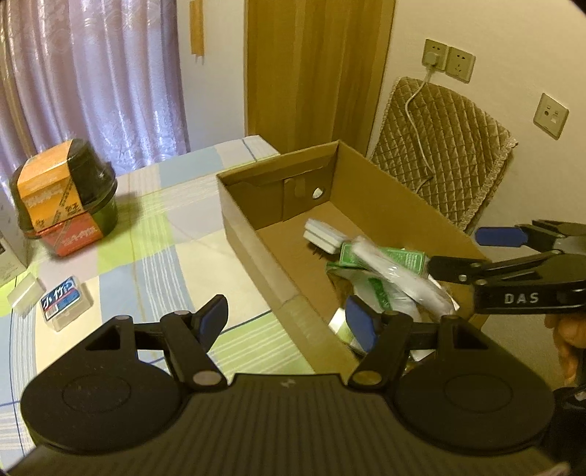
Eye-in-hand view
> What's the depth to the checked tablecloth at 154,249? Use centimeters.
41 centimeters
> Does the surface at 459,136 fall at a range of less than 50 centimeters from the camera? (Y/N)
N
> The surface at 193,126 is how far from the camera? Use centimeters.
119 centimeters
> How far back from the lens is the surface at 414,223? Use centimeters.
35 centimeters
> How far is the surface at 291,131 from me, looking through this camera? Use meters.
0.75 meters
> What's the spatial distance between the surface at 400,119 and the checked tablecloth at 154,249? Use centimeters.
75 centimeters
